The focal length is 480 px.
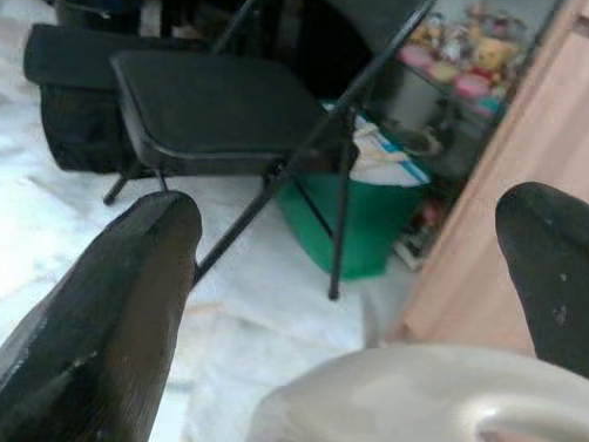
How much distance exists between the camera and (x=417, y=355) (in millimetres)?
78

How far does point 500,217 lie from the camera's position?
0.337 feet

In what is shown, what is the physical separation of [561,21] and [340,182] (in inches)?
15.50

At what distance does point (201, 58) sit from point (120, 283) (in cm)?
92.0

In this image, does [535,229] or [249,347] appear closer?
[535,229]

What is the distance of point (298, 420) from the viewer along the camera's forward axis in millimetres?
70

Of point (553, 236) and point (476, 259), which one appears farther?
point (476, 259)

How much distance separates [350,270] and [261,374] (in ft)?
1.10

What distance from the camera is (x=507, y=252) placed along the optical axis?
103mm

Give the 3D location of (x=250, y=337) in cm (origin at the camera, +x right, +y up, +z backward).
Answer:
(-8.7, -22.9, -94.0)

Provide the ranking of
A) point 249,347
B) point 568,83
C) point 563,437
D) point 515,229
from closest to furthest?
point 563,437 → point 515,229 → point 568,83 → point 249,347

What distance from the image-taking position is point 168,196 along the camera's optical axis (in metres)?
0.09

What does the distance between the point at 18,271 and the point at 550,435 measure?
3.416ft

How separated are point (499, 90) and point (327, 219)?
464 millimetres

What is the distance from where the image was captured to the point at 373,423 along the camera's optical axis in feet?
0.23

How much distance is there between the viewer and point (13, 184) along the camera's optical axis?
1.10m

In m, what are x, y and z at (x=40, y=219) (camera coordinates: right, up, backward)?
(-0.562, 0.003, -1.039)

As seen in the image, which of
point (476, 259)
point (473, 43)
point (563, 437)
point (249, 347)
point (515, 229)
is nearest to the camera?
point (563, 437)

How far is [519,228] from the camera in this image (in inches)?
3.64

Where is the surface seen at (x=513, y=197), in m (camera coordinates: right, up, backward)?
(0.046, 0.005, -0.098)

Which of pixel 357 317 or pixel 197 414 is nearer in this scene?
pixel 197 414

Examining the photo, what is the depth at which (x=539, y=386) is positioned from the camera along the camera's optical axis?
72 millimetres
